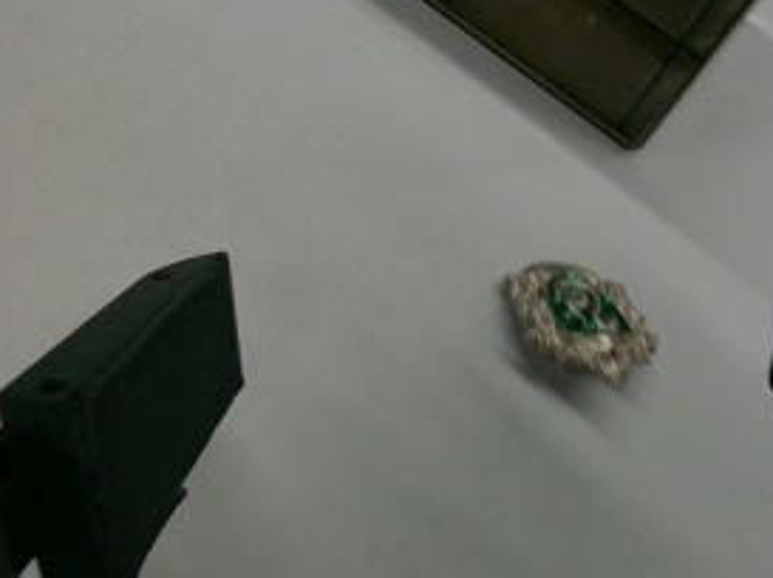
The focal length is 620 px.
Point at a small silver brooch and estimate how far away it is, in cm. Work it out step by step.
Pixel: (584, 327)
Edges: (505, 287), (650, 353)
Size in the image = √((650 − 505)² + (353 − 287)²) = 159 px
Actual size ≈ 3.6 cm
Distance from the camera = focal length × actual size ÷ size in the image = 620 × 3.6 ÷ 159 = 14.0 cm
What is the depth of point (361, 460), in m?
0.119
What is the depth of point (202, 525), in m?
0.105
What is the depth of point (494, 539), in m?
0.118
